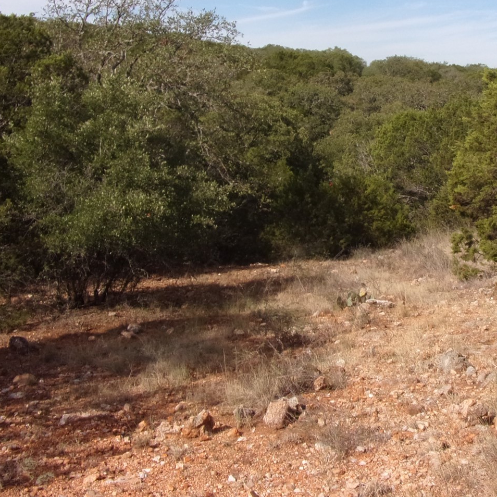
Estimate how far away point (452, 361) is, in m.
5.777
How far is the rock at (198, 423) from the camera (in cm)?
445.0
